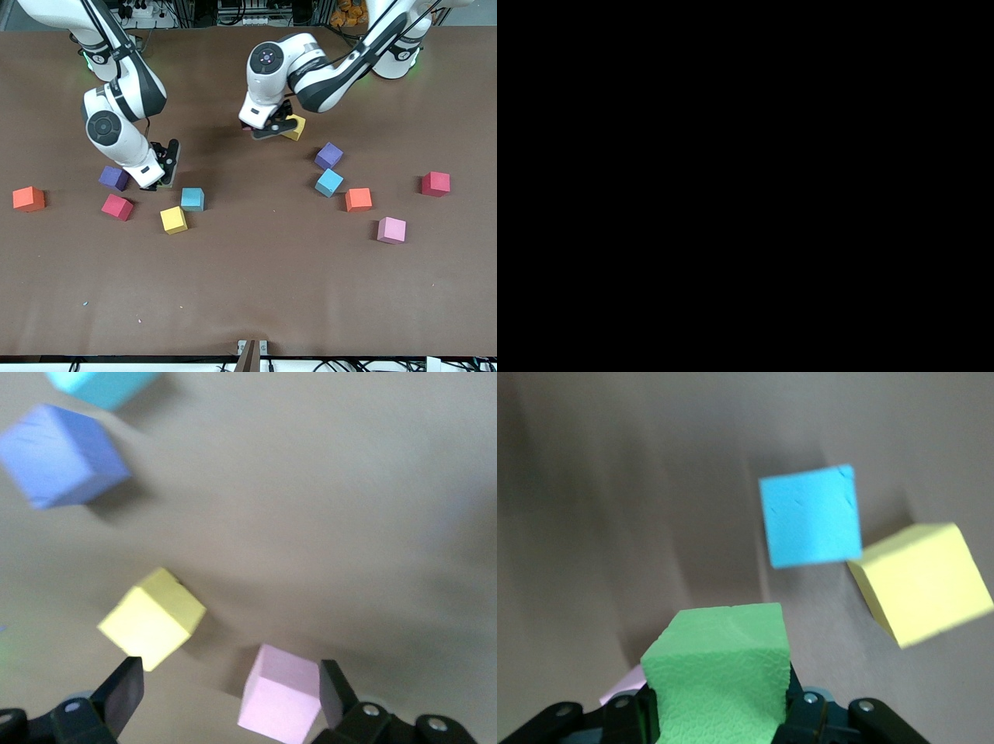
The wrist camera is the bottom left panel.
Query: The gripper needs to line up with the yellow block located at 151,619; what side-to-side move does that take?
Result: 0.075 m to the left
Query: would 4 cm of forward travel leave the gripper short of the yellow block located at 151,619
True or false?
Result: True
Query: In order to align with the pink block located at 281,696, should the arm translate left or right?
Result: Right
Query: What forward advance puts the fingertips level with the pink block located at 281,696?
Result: 0.092 m
